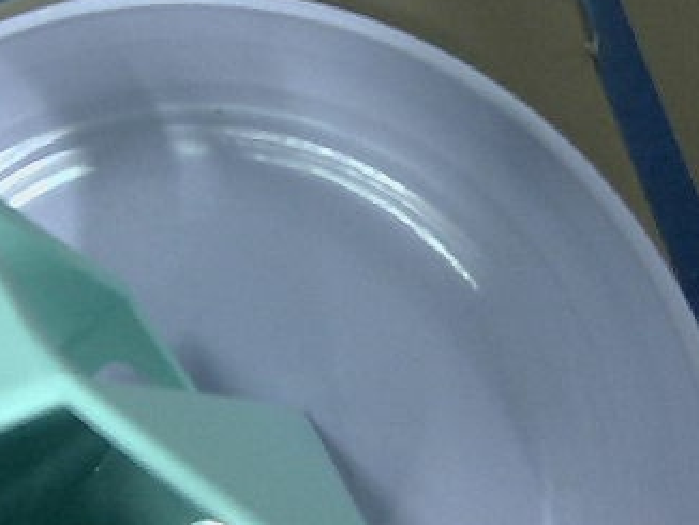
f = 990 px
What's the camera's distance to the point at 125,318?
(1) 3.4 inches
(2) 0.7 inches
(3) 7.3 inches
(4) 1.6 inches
3
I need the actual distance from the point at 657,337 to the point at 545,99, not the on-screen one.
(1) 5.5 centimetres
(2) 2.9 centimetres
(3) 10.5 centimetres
1
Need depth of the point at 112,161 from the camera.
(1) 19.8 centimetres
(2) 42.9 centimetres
1
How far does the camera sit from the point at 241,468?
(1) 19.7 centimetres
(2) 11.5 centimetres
2
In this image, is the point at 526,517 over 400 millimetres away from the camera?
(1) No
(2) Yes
1
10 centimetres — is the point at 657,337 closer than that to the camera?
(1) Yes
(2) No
2
